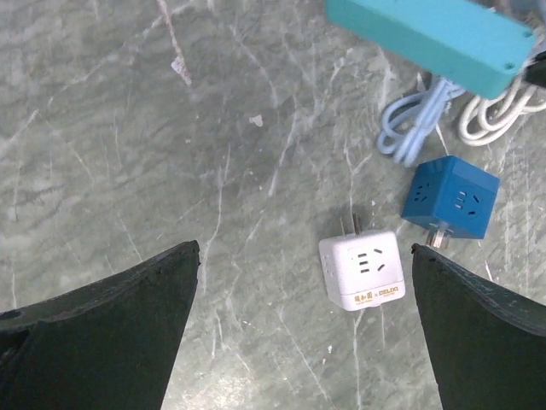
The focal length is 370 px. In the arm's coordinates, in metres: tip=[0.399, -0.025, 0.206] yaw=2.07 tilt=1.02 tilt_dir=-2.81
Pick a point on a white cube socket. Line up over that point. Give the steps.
White cube socket: at (358, 255)
Going straight down, the gripper lands at: (257, 248)
Error right in the image ~ 0.075 m
Error up in the image ~ -0.006 m
Image right, in the arm's axes = (cos(yaw), sin(yaw)) = (cos(2.07), sin(2.07)) = (-0.479, 0.878)
Image up, in the arm's axes = (-sin(yaw), cos(yaw)) = (-0.878, -0.479)
Move = error right * image right + error up * image up = 0.075 * (-0.479, 0.878) + (-0.006) * (-0.878, -0.479) = (-0.031, 0.069) m
New position = tip + move = (0.399, -0.025) + (-0.031, 0.069) = (0.368, 0.044) m
Distance to move = sqrt((-0.031)**2 + 0.069**2) = 0.076 m
Lined up before the move (within 0.02 m)? 0.076 >= 0.02, so no
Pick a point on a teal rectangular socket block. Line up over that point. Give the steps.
Teal rectangular socket block: at (464, 42)
Going straight down, the gripper lands at: (257, 248)
Error right in the image ~ 0.128 m
Error up in the image ~ 0.144 m
Image right, in the arm's axes = (cos(yaw), sin(yaw)) = (cos(2.07), sin(2.07)) = (-0.479, 0.878)
Image up, in the arm's axes = (-sin(yaw), cos(yaw)) = (-0.878, -0.479)
Move = error right * image right + error up * image up = 0.128 * (-0.479, 0.878) + 0.144 * (-0.878, -0.479) = (-0.188, 0.043) m
New position = tip + move = (0.399, -0.025) + (-0.188, 0.043) = (0.211, 0.018) m
Distance to move = sqrt((-0.188)**2 + 0.043**2) = 0.193 m
Lined up before the move (within 0.02 m)? 0.193 >= 0.02, so no
